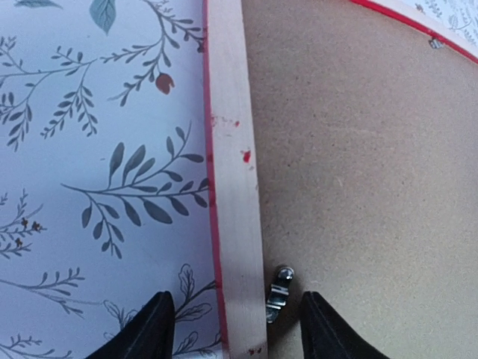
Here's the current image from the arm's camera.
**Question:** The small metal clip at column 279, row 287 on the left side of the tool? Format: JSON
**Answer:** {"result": false}

